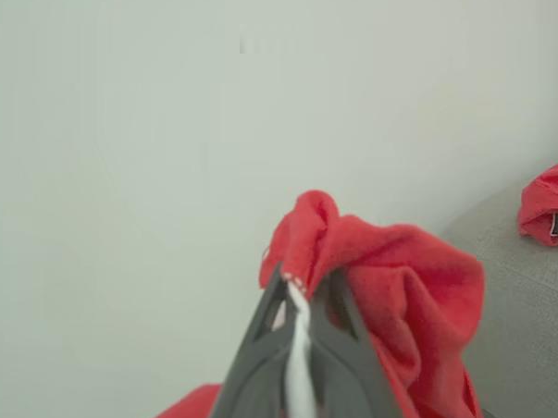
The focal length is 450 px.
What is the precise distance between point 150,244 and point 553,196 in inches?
17.77

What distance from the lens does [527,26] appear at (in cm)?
74.8

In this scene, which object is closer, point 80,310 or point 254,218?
point 80,310

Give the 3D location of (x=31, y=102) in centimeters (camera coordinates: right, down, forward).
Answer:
(-23.9, -10.4, 45.2)

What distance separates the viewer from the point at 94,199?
0.501 m

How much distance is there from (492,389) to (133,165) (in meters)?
0.514

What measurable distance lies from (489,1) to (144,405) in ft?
2.571

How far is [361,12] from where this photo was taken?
598 mm

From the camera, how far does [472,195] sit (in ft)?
2.628

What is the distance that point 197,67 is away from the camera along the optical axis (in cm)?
51.9

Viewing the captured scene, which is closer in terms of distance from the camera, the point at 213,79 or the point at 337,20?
the point at 213,79

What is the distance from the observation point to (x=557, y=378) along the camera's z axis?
44.3 centimetres

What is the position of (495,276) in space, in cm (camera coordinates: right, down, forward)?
(25.8, 8.0, 51.0)

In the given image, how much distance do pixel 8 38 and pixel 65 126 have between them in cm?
8.9

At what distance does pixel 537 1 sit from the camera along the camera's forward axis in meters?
0.742

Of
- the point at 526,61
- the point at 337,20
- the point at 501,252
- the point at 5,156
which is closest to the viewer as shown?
the point at 5,156

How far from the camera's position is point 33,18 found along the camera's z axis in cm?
43.7

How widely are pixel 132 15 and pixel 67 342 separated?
37.3cm

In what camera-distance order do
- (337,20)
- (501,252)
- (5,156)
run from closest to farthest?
(5,156), (501,252), (337,20)

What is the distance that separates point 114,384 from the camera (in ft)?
1.857

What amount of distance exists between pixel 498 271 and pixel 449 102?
317mm

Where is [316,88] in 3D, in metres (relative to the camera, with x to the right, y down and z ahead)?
(0.050, -0.156, 0.596)

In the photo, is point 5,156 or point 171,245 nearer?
point 5,156
